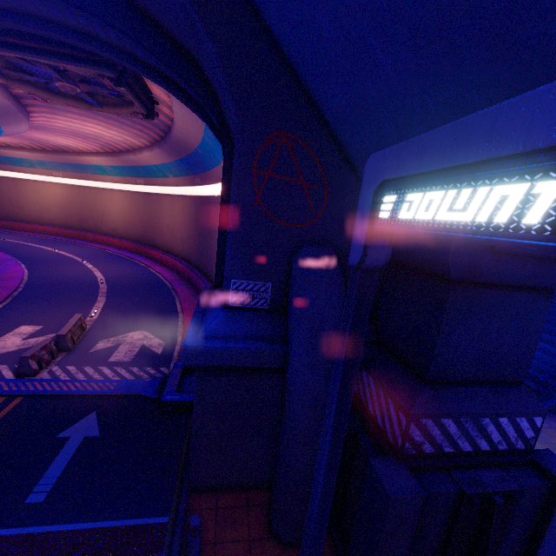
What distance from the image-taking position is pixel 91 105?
45.9ft

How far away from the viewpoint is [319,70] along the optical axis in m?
4.63

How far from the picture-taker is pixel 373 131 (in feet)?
14.8

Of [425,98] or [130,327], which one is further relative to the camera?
[130,327]

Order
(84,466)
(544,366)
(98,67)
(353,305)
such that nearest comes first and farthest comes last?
(353,305) < (84,466) < (98,67) < (544,366)

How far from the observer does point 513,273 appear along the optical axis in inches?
176

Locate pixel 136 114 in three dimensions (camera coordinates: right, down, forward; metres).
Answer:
(-6.88, -7.98, 13.55)

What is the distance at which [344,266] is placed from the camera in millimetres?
6422

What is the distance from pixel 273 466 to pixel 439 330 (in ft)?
17.0

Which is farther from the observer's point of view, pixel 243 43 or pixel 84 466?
pixel 84 466

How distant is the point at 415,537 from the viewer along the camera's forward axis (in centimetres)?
476

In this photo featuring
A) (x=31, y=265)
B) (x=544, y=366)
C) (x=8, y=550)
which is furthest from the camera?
(x=31, y=265)

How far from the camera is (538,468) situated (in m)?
5.27

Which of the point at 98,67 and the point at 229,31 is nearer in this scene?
the point at 229,31

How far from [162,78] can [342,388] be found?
34.9 feet

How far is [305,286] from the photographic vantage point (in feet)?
18.7

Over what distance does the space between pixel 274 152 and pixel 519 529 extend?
856cm

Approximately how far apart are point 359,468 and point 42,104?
24907 mm

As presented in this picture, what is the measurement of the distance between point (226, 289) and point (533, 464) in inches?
274

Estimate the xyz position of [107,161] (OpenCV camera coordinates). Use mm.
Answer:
(-20091, -13752, 32719)

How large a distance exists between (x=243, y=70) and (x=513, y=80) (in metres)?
4.43

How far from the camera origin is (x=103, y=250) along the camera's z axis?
3528 cm

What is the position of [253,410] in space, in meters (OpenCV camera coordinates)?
(-0.57, 3.06, 6.42)
